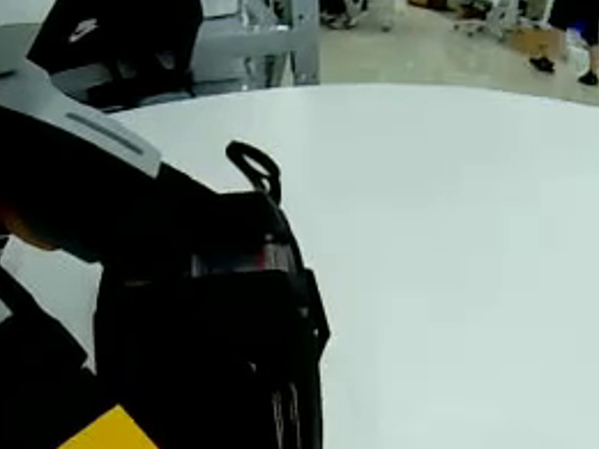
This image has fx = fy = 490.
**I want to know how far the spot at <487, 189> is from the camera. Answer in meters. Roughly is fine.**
0.29 meters

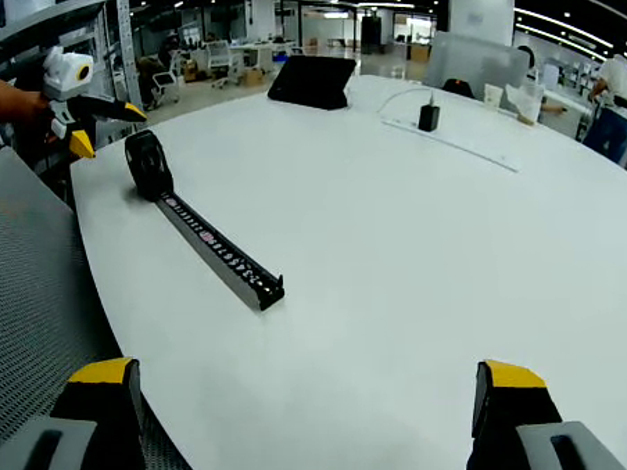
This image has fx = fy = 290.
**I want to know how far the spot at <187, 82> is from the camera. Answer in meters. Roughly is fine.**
3.84 meters

